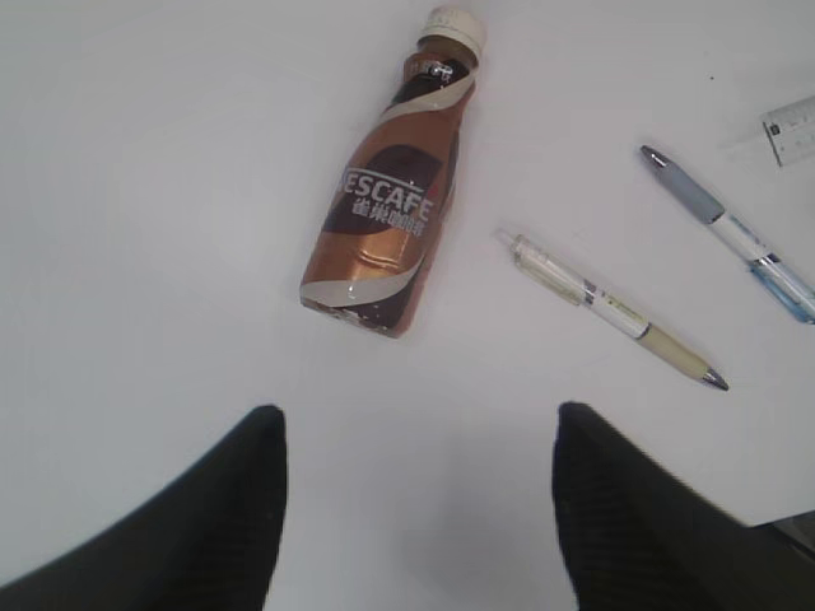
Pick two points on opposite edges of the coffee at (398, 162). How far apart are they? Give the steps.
True span ≈ 5.1 cm
Edges: (357, 147), (454, 183)
Span in pixels = sqrt((454 - 357)^2 + (183 - 147)^2) = 103 px
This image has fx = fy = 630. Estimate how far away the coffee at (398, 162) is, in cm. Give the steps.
Depth = focal length * true span / span in pixels = 630 * 5.1 / 103 = 31.2 cm
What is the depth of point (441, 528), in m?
0.344
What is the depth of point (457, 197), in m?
0.353
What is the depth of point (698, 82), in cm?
35.8
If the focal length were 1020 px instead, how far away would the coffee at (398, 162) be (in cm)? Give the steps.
Depth = focal length * true span / span in pixels = 1020 * 5.1 / 103 = 50.5 cm
